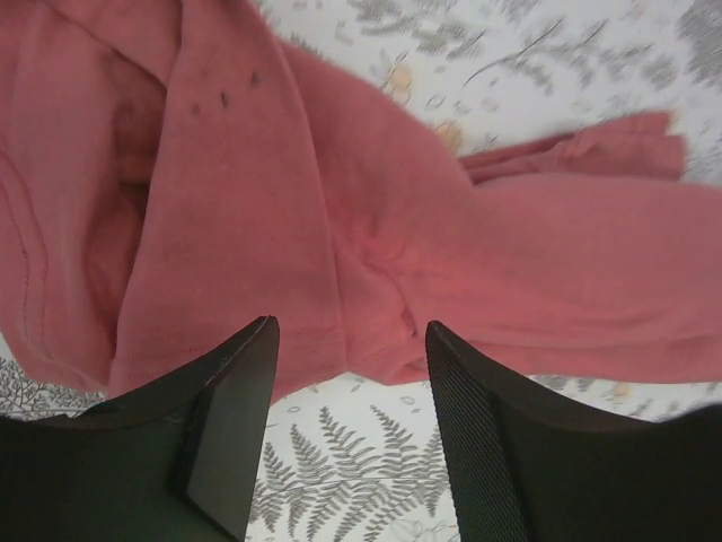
<question>how far away is the spot at pixel (x=169, y=440) from the spot at pixel (x=122, y=163)
[cm]</question>
<answer>About 16 centimeters</answer>
<question>Estimate the distance between the camera and the spot at pixel (x=223, y=99). [cm]</question>
<answer>About 18 centimeters</answer>
<question>Find the distance between the spot at pixel (x=169, y=440) and the camera. [cm]</question>
<answer>About 7 centimeters</answer>
<question>Camera-wise, the spot at pixel (x=274, y=348) or the spot at pixel (x=239, y=250), which is closer?</question>
<answer>The spot at pixel (x=274, y=348)</answer>
